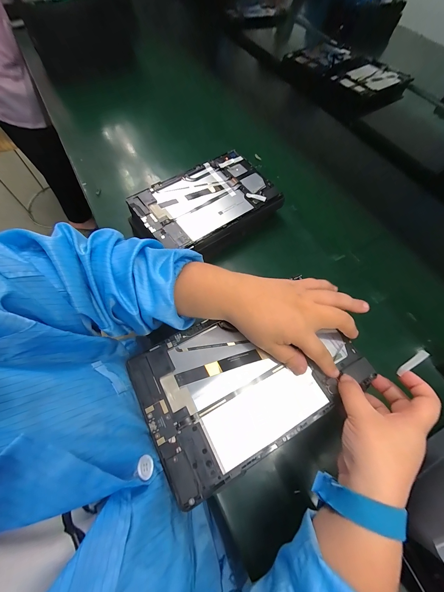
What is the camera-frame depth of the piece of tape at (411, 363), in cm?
25.0
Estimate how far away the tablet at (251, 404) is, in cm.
26.1
